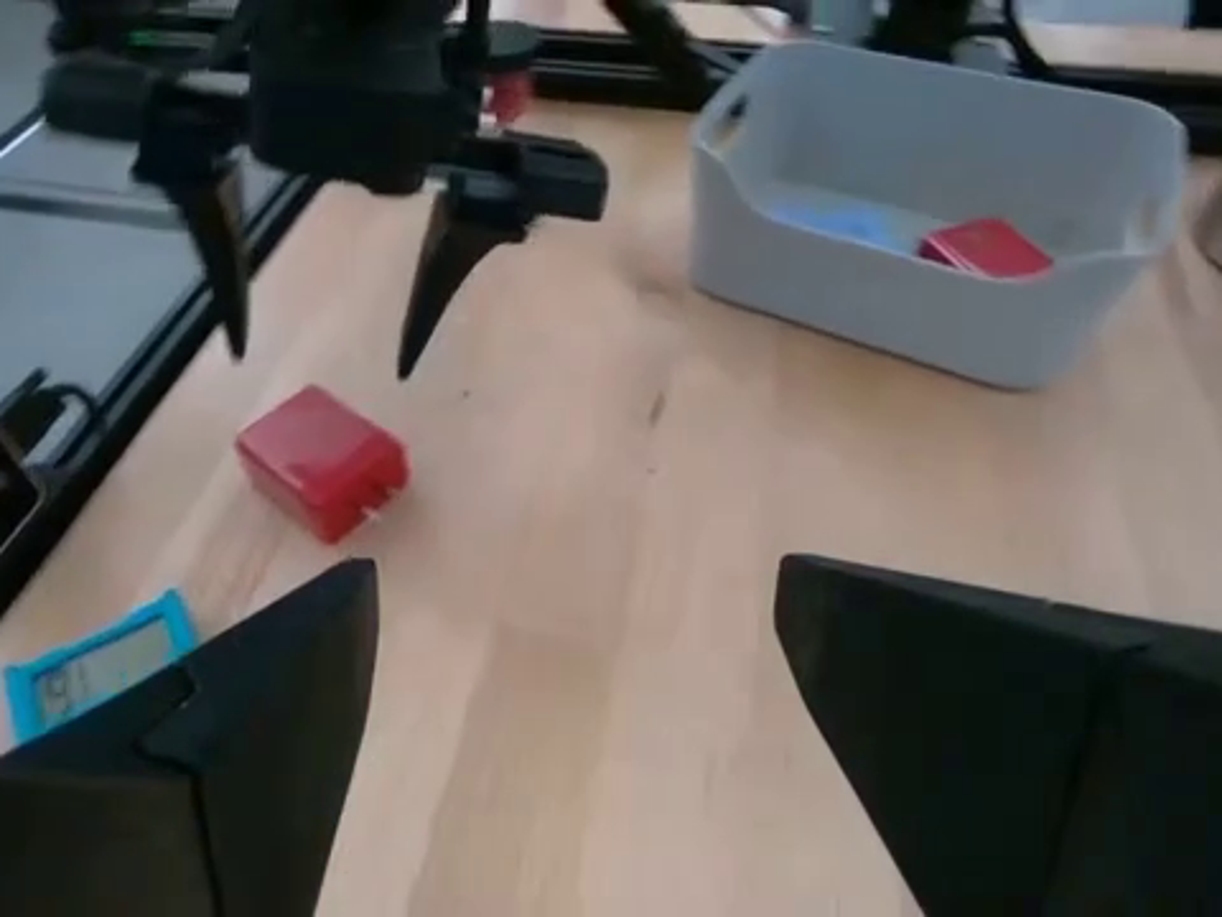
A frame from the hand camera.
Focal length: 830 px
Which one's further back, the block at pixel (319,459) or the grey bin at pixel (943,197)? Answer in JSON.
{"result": "grey bin"}
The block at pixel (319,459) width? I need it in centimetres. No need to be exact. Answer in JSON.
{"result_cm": 6}
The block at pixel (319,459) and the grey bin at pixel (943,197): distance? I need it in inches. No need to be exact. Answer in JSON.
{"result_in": 15}
